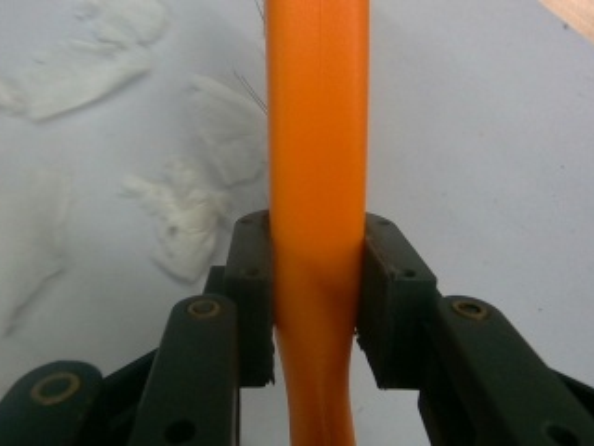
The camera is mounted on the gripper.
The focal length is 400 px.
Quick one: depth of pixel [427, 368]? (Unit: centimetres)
7.6 cm
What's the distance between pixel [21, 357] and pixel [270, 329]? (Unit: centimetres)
13.4 cm
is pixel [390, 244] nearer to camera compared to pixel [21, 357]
yes
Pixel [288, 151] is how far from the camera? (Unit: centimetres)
8.5 cm
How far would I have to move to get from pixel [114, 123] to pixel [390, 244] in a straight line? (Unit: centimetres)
14.5 cm
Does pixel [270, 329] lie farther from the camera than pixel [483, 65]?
no
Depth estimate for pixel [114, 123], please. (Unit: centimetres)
17.8 cm
